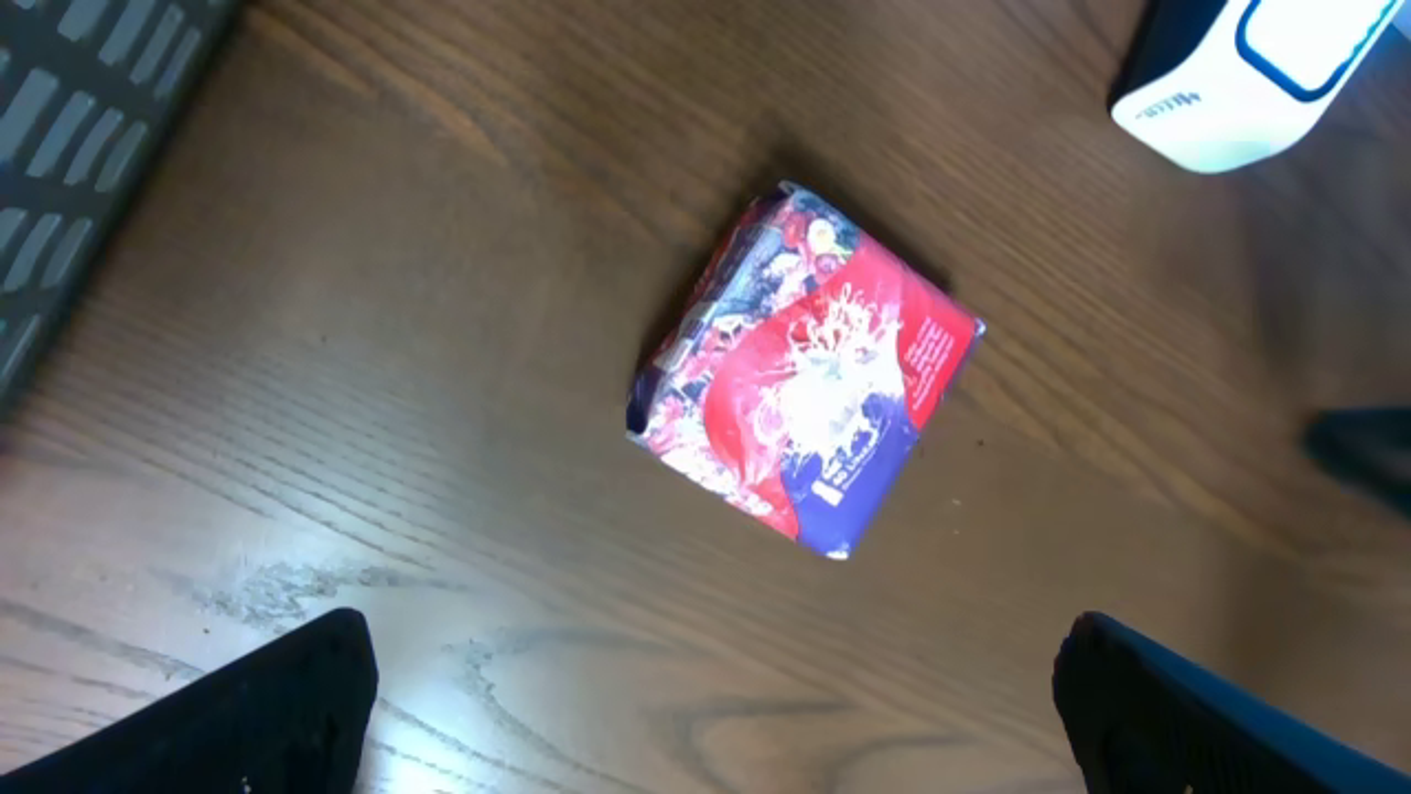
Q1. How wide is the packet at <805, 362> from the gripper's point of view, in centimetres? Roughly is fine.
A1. About 12 centimetres

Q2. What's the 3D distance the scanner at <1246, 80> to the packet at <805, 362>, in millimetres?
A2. About 280 millimetres

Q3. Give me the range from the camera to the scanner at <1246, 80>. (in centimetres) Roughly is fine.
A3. About 36 centimetres

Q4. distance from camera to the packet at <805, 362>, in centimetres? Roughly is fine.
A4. About 30 centimetres

